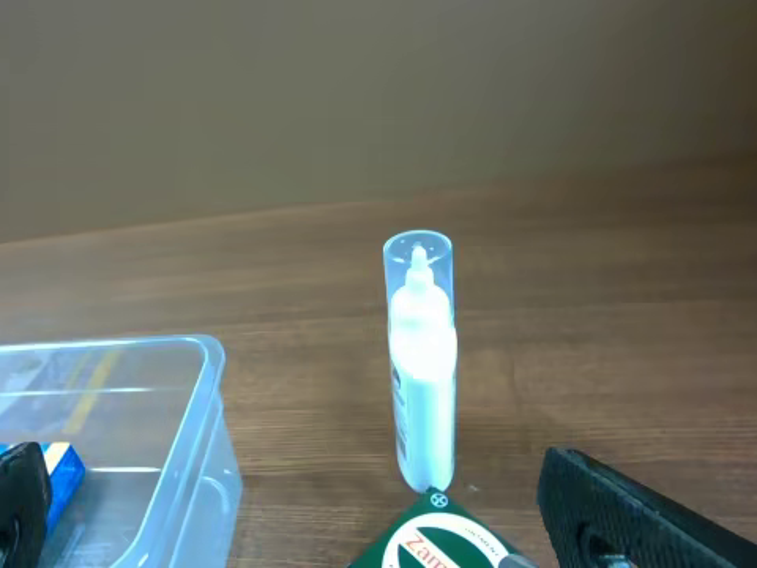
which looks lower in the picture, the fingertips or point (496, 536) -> point (496, 536)
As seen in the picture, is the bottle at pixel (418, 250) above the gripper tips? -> yes
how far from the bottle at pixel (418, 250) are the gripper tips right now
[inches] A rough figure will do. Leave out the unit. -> 5
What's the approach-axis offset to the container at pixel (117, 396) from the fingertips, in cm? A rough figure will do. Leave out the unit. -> 17
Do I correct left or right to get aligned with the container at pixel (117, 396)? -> left
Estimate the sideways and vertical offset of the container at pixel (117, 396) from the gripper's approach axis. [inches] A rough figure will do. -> left: 4 and down: 4
